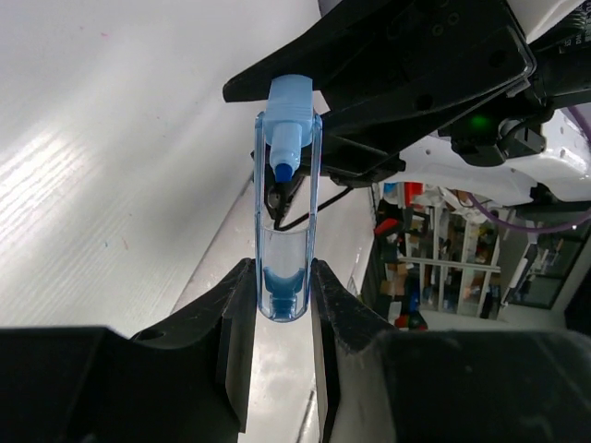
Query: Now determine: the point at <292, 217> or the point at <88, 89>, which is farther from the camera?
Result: point at <292, 217>
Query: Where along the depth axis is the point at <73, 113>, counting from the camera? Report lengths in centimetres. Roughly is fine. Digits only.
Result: 22
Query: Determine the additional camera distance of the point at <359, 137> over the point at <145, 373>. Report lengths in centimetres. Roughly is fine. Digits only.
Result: 15
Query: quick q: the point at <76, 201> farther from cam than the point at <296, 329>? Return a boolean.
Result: False
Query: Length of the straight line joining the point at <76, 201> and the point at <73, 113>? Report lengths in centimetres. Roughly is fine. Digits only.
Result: 5
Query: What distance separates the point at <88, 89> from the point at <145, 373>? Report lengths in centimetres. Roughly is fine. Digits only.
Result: 24
